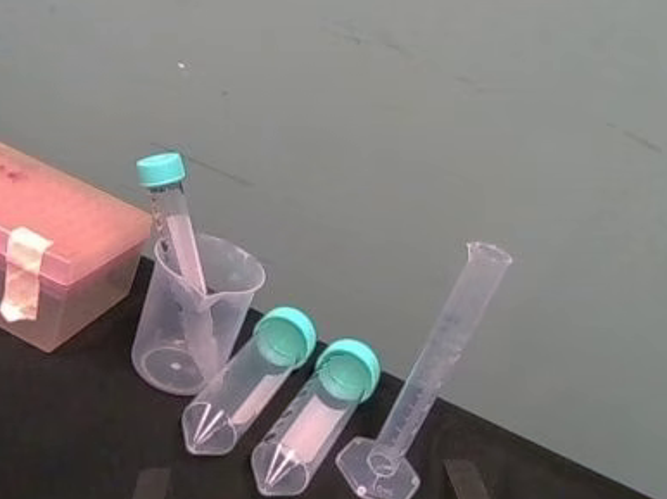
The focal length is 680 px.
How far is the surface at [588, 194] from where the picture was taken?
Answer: It's 602 millimetres away.
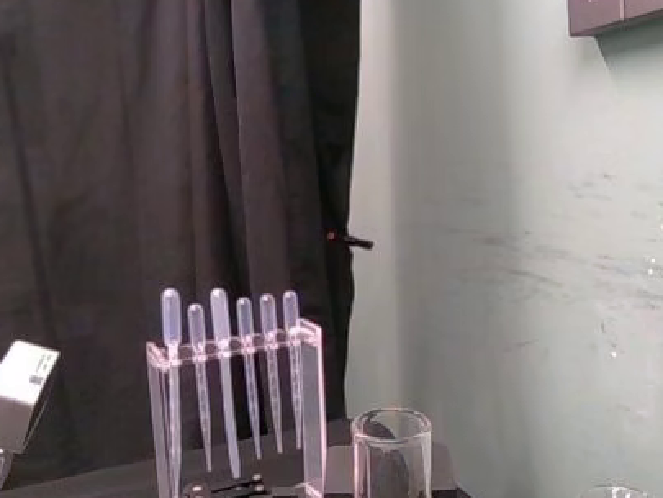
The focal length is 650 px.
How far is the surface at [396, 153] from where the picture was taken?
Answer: It's 1339 millimetres away.
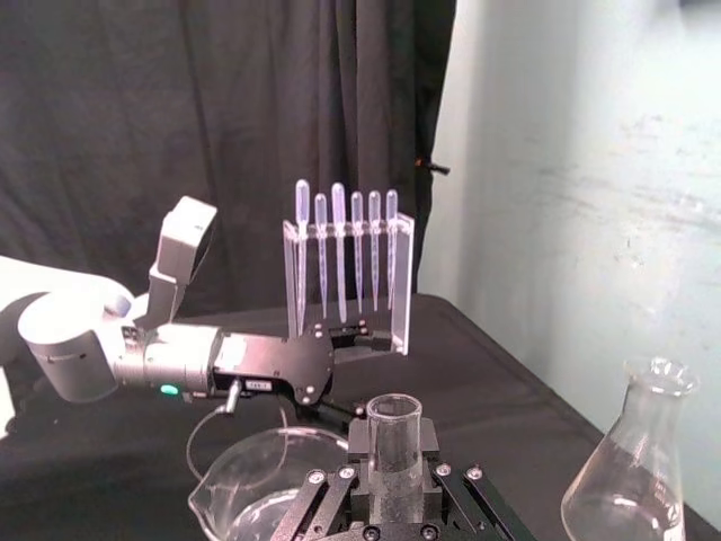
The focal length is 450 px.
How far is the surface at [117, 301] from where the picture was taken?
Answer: It's 388 millimetres away.
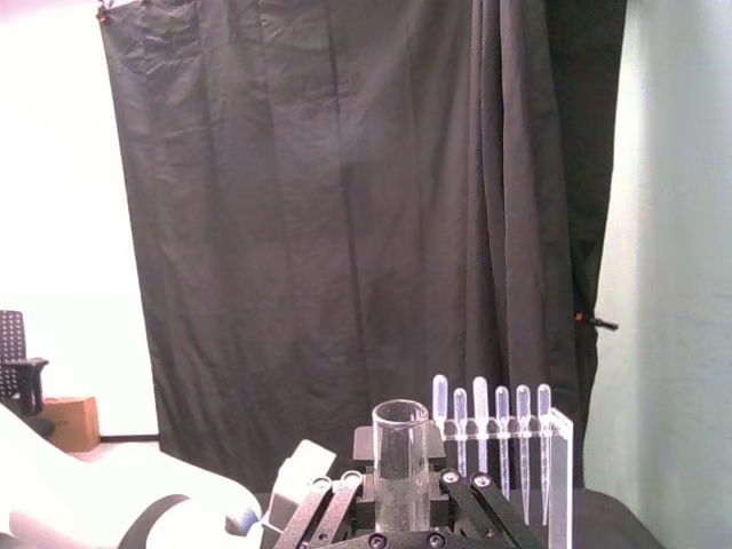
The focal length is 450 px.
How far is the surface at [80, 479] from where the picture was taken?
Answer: It's 404 millimetres away.
